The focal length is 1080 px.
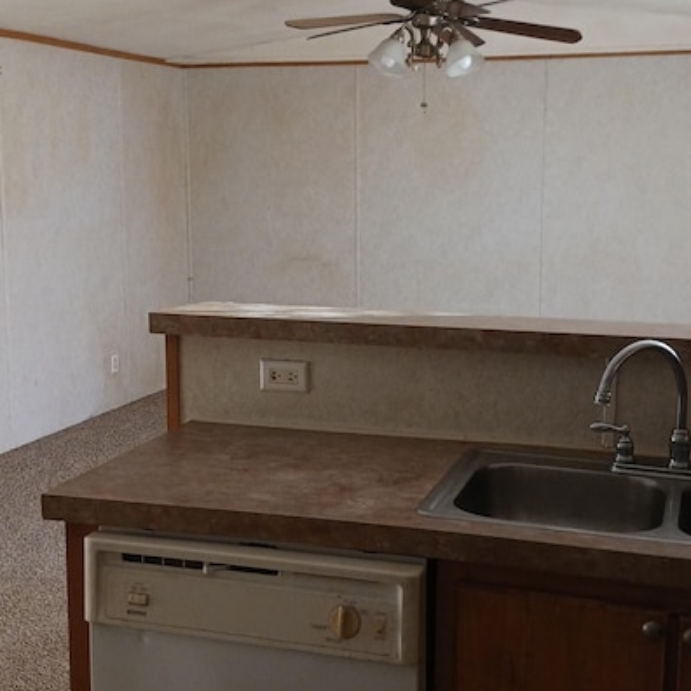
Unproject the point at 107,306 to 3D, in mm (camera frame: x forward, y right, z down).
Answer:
(6597, -1443, -239)

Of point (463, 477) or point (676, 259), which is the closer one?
point (463, 477)

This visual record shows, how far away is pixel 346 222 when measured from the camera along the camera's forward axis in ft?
23.6

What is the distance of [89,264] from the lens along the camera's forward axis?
251 inches

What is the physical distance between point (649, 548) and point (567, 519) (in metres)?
0.52

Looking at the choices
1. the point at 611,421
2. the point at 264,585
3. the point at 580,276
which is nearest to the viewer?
the point at 264,585

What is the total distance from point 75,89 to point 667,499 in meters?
4.95

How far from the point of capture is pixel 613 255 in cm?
667

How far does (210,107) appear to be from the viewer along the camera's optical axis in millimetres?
7364

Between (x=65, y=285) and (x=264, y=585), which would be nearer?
(x=264, y=585)

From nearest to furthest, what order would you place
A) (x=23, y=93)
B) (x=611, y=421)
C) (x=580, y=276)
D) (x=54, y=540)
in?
(x=611, y=421) → (x=54, y=540) → (x=23, y=93) → (x=580, y=276)

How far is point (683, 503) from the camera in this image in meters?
2.06

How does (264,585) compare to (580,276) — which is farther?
(580,276)

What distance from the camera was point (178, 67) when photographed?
24.0 feet

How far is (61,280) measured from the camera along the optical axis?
242 inches

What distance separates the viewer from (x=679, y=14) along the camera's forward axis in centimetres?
619

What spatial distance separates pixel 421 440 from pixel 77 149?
4364 millimetres

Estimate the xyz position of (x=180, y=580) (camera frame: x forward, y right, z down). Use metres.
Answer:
(1.91, -0.29, 0.41)

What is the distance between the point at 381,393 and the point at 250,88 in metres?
5.19

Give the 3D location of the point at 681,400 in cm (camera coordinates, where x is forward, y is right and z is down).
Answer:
(207, 65, 11)

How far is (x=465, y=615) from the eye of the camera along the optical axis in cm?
180

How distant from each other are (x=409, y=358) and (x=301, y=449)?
0.32 metres

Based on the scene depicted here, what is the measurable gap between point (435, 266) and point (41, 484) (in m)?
3.00
